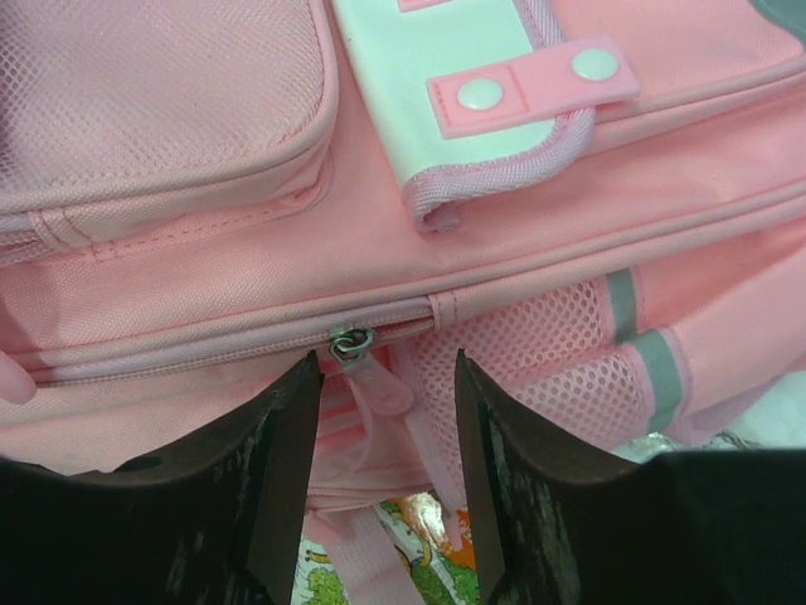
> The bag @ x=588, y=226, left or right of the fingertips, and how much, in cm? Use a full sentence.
For the fingers to line up with the bag @ x=588, y=226, the hand should shift 6.0 centimetres to the right.
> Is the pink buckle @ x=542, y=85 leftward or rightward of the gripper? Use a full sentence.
The side of the gripper that the pink buckle @ x=542, y=85 is on is the right.
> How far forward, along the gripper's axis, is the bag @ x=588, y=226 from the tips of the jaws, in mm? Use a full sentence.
Along the tool axis, the bag @ x=588, y=226 sits beyond the tool tip by 30 millimetres.
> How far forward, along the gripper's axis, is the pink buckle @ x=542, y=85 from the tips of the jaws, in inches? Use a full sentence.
Depth-wise, along the approach, the pink buckle @ x=542, y=85 lies in front of the fingers by 2.1 inches.
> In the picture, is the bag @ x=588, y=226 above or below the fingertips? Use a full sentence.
In the picture, the bag @ x=588, y=226 is above the fingertips.
